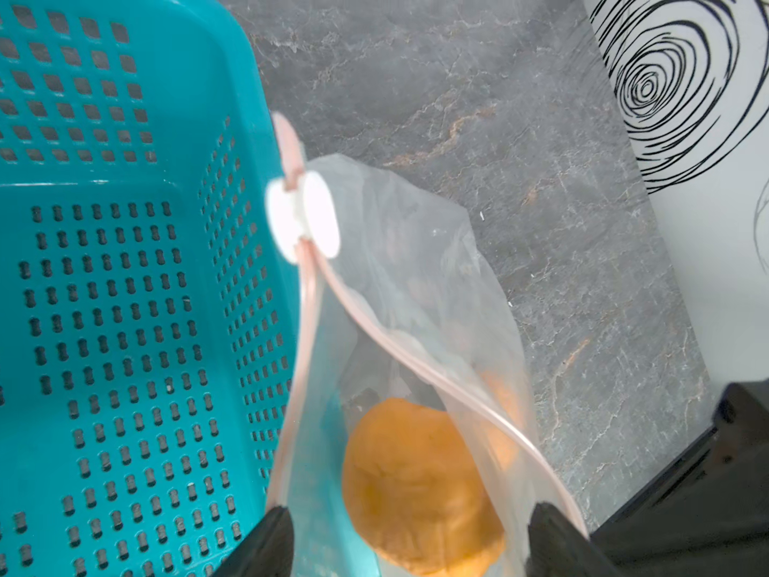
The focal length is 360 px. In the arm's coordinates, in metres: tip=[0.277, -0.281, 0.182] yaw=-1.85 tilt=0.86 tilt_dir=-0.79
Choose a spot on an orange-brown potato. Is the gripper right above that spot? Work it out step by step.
Orange-brown potato: at (415, 490)
Spot straight below the gripper: (281, 465)
Offset right in the picture: about 0.017 m
Offset up in the picture: about 0.004 m
Picture right, in the arm's axes = (cos(yaw), sin(yaw)) = (cos(-1.85), sin(-1.85)) = (-0.276, -0.961)
Picture up, in the arm's axes = (-sin(yaw), cos(yaw)) = (0.961, -0.276)
Move = offset right * picture right + offset up * picture up = 0.017 * (-0.276, -0.961) + 0.004 * (0.961, -0.276) = (-0.001, -0.017) m
Target = tip + move = (0.277, -0.281) + (-0.001, -0.017) = (0.276, -0.298) m
Length of the move = sqrt((-0.001)^2 + (-0.017)^2) = 0.017 m
Lined up (within 0.02 m)? 0.017 < 0.02, so yes
